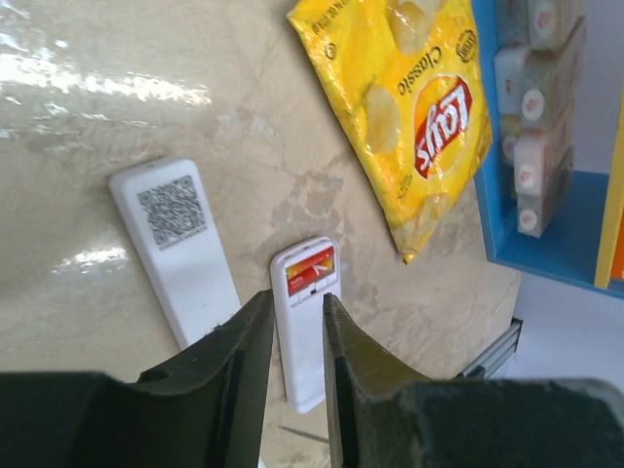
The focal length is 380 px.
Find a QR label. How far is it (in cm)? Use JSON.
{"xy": [172, 207], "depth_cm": 17.0}
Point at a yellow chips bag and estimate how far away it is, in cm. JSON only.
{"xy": [395, 62], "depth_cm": 27.3}
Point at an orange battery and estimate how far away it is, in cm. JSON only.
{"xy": [319, 270], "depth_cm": 26.5}
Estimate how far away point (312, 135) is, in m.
0.249
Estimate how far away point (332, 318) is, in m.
0.114
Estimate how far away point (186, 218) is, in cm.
17.7
